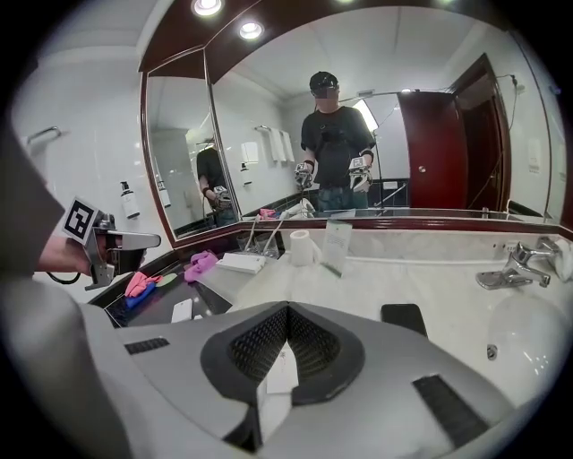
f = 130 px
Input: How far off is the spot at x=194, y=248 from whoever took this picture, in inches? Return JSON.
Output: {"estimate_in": 24.1}
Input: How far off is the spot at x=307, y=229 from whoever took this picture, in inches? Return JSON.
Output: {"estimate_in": 17.5}
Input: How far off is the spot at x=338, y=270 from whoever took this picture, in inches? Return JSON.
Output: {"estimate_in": 13.7}
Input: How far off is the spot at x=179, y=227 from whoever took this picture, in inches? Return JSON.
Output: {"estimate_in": 57.2}
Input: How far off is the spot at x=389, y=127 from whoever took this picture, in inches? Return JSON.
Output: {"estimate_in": 44.2}
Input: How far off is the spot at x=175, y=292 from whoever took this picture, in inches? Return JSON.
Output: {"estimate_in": 15.7}
